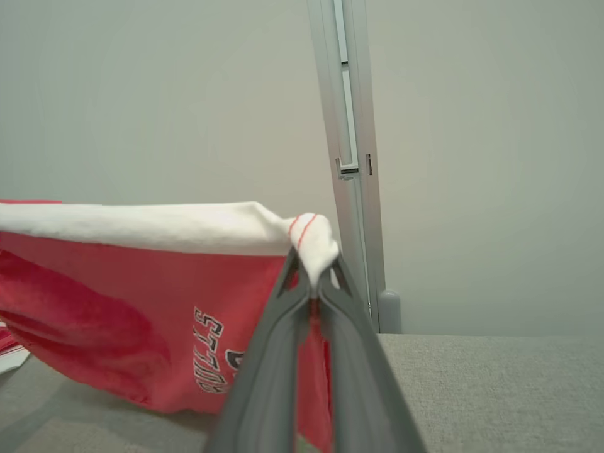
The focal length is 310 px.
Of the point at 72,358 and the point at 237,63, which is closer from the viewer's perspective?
the point at 72,358

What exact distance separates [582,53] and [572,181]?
168mm

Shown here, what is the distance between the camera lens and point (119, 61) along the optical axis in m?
0.543

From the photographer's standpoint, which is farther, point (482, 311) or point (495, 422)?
point (482, 311)

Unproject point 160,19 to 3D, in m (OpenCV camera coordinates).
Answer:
(-0.231, -0.339, 0.497)

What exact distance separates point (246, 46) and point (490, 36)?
13.67 inches

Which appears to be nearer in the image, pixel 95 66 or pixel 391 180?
pixel 391 180

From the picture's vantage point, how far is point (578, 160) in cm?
42.0

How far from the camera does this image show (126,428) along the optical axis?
244 mm

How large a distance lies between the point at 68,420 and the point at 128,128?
505 mm

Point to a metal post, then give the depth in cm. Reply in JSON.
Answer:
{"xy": [344, 152], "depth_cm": 51.0}

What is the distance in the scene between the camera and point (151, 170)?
2.015 ft

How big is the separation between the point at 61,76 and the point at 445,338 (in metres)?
0.782

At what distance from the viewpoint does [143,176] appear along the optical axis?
62.4cm

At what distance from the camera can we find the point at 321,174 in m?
0.528

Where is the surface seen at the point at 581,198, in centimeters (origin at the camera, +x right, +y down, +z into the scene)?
(40.4, -4.1, 43.6)

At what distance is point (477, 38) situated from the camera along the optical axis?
1.331 feet

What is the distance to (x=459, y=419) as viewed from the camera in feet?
0.696

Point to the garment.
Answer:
[108, 296]
